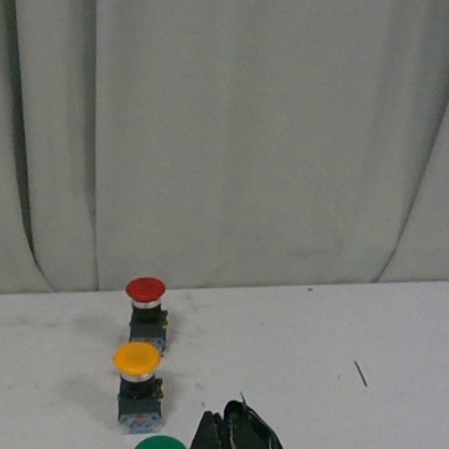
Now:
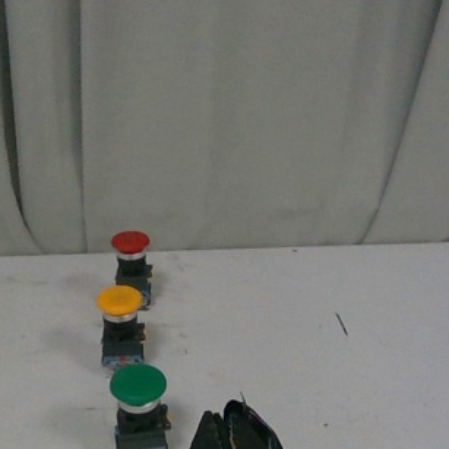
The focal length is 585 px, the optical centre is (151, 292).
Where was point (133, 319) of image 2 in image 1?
[151, 378]
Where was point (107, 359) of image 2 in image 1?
[124, 416]
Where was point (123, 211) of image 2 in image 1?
[136, 250]
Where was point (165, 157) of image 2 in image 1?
[181, 198]
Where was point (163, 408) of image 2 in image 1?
out of view
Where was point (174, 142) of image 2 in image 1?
[190, 184]
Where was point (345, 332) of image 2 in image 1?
[365, 383]
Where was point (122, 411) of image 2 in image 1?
out of view
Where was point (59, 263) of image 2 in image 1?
[70, 302]
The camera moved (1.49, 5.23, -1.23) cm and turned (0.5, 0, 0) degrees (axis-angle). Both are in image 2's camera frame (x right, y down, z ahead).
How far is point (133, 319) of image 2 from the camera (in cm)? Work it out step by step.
Match in image 1: (151, 378)
Lens distortion: small
With the camera's turn undone = (151, 378) rotated by (-0.5, 0, 0) degrees = (151, 383)
Shift in y = 383 − 319 = 64 px
Pixels from centre = 383 − 292 = 91 px
Depth = (focal length × move down − pixels from centre × move ahead) / shift = (585 × 5.23 − 91 × (-1.23)) / 64 = (3059.55 − (-111.93)) / 64 = 3171.48 / 64 = 49.6 cm
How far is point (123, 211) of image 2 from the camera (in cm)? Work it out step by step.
Match in image 1: (136, 250)
Lens distortion: small
With the camera's turn undone = (136, 250) rotated by (-0.5, 0, 0) degrees = (136, 255)
Shift in y = 255 − 211 = 44 px
Pixels from centre = 255 − 292 = -37 px
Depth = (focal length × move down − pixels from centre × move ahead) / shift = (585 × 5.23 − (-37) × (-1.23)) / 44 = (3059.55 − 45.51) / 44 = 3014.04 / 44 = 68.5 cm
